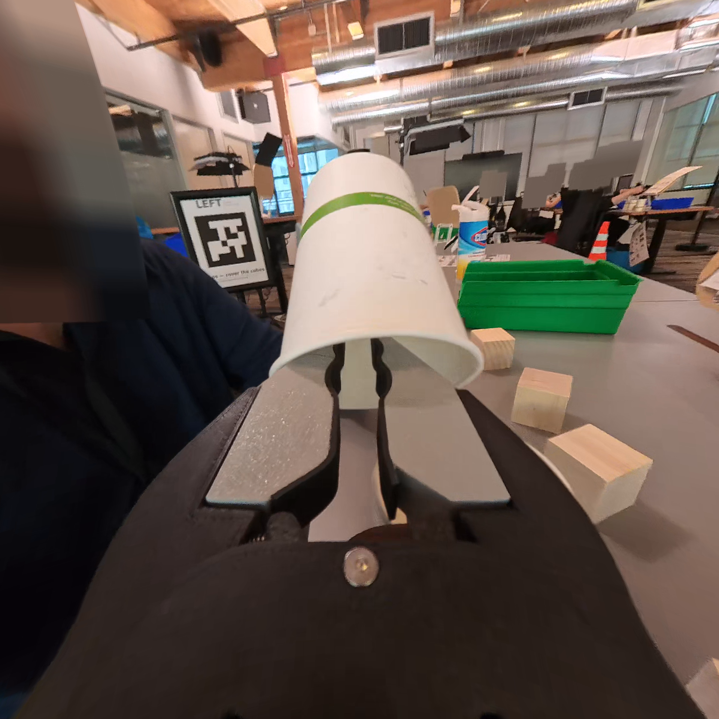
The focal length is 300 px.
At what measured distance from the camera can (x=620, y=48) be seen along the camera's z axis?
4464mm

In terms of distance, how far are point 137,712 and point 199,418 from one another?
400mm

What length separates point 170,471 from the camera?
69mm

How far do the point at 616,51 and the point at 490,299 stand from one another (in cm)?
692.4

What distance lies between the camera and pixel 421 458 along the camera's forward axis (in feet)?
0.24

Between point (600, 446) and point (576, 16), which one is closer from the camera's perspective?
point (600, 446)

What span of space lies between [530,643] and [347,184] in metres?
0.16

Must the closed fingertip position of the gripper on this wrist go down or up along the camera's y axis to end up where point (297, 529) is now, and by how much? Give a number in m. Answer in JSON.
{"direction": "down", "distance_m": 0.047}

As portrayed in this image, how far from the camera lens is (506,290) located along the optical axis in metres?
0.57

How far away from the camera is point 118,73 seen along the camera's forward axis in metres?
3.46

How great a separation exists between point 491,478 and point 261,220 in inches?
43.04

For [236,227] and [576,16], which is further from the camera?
[576,16]

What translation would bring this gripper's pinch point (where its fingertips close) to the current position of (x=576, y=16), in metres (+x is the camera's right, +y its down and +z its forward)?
(2.308, -3.637, 3.060)

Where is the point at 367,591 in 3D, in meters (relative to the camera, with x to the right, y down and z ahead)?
(0.001, 0.036, 0.047)

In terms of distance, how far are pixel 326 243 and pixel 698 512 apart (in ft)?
1.18

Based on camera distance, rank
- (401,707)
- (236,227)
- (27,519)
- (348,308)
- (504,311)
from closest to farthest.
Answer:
(401,707)
(348,308)
(27,519)
(504,311)
(236,227)

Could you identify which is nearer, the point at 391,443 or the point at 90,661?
the point at 90,661

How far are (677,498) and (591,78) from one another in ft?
24.32

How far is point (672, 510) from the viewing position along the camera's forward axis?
0.25 metres

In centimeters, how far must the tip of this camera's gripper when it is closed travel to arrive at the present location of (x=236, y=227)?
98.6

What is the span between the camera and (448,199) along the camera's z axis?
1.77m

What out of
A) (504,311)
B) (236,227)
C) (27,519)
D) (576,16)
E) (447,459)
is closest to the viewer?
(447,459)

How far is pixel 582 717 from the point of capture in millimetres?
36

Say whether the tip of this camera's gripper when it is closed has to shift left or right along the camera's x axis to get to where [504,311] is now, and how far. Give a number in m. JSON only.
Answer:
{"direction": "right", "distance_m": 0.285}

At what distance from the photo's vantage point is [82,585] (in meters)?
0.27

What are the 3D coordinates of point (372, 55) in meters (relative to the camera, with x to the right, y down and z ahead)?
(0.158, -3.715, 3.683)

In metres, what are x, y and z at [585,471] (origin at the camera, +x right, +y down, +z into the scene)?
(0.178, 0.088, 0.238)
